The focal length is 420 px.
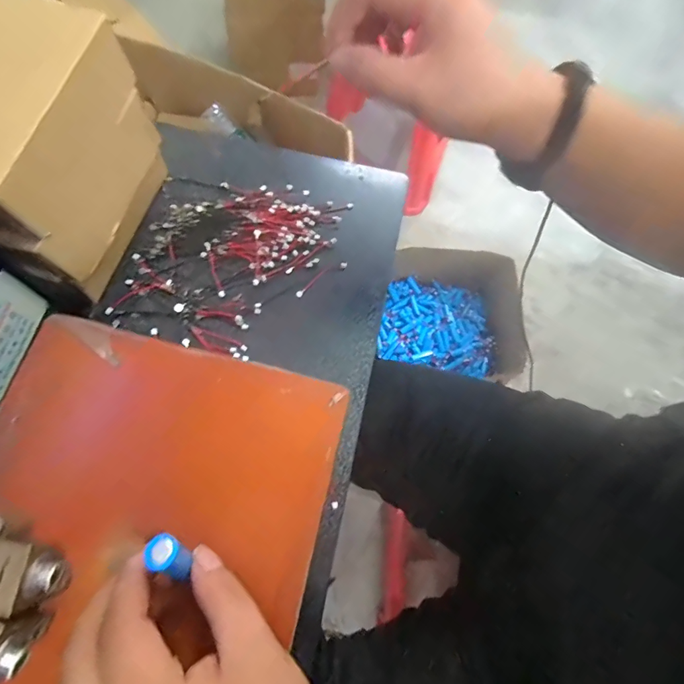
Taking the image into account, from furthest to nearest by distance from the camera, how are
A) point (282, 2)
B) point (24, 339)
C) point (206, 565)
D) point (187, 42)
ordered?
point (187, 42) > point (282, 2) > point (24, 339) > point (206, 565)

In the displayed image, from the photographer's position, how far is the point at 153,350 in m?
0.272

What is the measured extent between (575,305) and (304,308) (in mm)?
996

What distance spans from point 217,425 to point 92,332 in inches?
3.91

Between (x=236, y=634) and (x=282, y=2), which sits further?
(x=282, y=2)

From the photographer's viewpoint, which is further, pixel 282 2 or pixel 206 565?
pixel 282 2

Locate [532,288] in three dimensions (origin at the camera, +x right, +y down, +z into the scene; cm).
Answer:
(52.1, -14.8, 116.4)

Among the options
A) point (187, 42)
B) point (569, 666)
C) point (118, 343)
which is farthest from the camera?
point (187, 42)

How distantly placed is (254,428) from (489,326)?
0.872 metres

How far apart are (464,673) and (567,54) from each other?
6.713 feet

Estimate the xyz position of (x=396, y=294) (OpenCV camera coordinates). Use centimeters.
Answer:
(13.3, -11.7, 103.5)

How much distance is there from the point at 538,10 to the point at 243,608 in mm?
2080

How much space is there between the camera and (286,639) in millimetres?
223

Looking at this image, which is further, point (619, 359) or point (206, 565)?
point (619, 359)

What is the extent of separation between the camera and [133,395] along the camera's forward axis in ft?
0.862

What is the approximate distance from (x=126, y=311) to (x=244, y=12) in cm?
111.2

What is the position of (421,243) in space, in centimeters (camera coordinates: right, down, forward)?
(24.8, -30.7, 132.0)

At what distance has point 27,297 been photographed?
12.20 inches

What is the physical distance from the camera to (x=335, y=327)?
15.95 inches

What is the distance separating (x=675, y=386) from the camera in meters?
1.086

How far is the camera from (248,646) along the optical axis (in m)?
0.188

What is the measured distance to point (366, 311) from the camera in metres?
0.410

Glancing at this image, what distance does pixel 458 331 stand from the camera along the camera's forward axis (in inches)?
39.04
